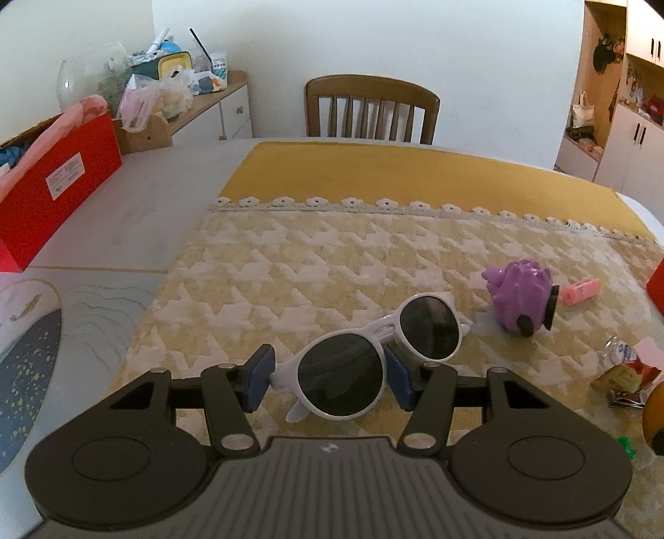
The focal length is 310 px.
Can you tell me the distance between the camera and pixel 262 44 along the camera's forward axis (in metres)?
0.80

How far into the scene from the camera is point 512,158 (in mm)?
1042

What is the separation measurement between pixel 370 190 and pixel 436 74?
2.836ft

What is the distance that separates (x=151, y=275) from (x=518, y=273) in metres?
0.28

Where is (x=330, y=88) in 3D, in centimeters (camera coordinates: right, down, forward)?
(0.5, -61.3, 88.0)

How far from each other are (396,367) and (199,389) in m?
0.07

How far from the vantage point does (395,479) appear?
0.156ft

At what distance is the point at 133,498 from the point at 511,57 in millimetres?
1292

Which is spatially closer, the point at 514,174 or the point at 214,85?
the point at 514,174

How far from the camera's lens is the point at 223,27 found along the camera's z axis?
0.74 meters

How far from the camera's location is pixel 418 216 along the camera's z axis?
11.26 inches

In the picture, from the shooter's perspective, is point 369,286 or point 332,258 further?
point 332,258

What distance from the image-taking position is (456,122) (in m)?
0.97

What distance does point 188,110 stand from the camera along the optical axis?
55.9cm

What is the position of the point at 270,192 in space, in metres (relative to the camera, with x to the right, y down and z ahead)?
(-0.062, -0.090, 0.318)

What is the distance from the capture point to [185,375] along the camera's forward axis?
0.17m

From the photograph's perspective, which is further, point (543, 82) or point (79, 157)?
point (543, 82)
